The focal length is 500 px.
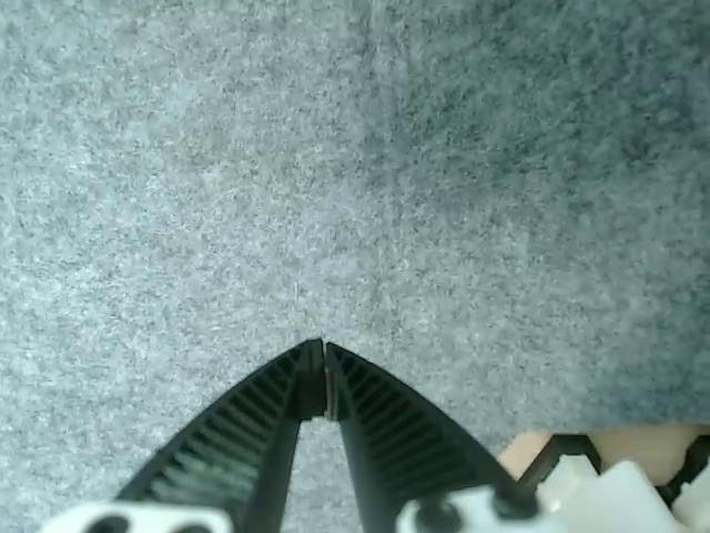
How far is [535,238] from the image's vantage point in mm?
176

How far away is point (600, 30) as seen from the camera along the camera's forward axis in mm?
155

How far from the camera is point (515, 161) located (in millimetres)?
169

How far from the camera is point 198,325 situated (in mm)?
200

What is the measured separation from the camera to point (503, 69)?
16.1 cm

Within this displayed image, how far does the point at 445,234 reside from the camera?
0.178 metres

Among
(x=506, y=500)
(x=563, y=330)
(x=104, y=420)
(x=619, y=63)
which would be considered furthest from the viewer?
(x=104, y=420)

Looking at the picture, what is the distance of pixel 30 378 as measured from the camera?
0.216m

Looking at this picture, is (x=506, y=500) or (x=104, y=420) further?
(x=104, y=420)

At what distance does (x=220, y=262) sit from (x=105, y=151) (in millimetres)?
57

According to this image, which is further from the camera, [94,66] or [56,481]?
[56,481]

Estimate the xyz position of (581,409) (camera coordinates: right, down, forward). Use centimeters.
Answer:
(8.7, 5.3, 19.0)

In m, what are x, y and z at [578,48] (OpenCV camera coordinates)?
(0.071, -0.069, 0.157)

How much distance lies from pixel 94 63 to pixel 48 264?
3.15 inches

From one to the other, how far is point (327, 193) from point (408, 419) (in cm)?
10.0

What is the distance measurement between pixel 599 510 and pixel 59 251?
229 mm

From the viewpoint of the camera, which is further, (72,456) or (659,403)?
(72,456)

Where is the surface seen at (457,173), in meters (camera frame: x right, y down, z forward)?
(0.036, -0.032, 0.172)

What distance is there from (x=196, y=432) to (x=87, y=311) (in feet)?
0.443

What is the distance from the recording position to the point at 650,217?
0.560 feet

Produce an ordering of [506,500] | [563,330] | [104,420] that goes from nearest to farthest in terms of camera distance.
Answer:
[506,500]
[563,330]
[104,420]

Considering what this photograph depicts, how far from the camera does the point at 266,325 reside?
197 mm

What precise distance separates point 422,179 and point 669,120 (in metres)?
0.080
